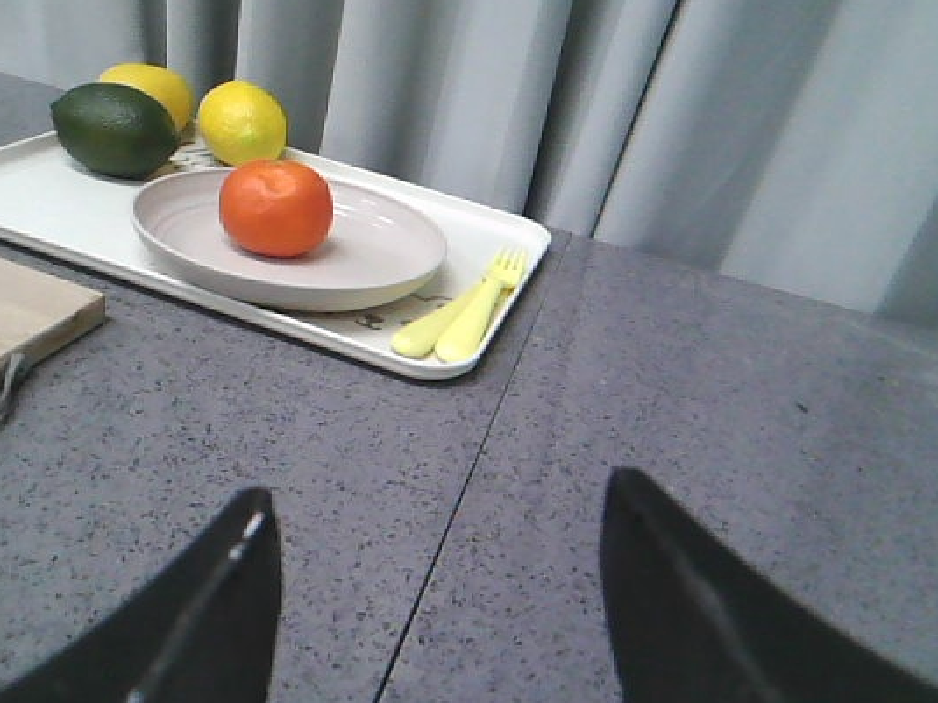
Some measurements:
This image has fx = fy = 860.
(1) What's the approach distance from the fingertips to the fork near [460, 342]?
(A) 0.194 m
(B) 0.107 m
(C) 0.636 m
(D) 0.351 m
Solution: (D) 0.351 m
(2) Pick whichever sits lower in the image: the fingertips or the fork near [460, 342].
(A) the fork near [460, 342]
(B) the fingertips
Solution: (B) the fingertips
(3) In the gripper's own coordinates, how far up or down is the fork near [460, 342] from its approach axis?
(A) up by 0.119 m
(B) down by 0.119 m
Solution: (B) down by 0.119 m
